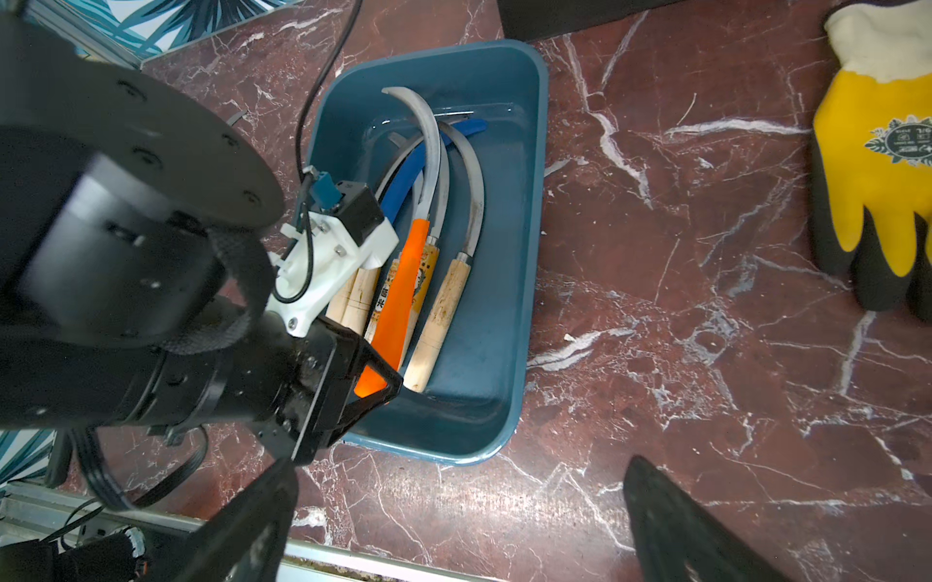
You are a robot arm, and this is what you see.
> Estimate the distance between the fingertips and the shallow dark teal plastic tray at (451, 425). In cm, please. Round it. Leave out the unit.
22
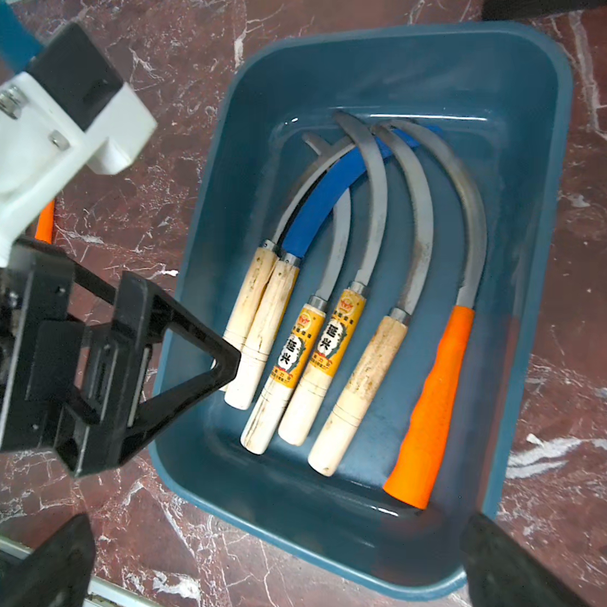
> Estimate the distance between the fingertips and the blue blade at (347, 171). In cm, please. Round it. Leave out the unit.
30
